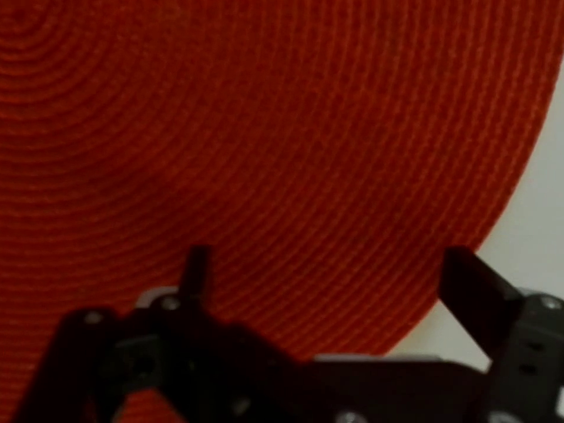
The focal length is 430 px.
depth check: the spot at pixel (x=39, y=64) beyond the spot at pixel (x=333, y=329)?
no

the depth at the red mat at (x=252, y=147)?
15.3 cm

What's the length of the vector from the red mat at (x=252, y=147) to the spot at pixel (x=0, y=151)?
9.0 cm

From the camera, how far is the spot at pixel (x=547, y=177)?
16.9 cm

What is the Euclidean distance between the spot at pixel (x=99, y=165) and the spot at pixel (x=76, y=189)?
1.3 cm

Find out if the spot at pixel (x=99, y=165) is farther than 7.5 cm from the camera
yes

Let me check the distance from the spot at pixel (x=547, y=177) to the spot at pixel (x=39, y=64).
18.6 cm

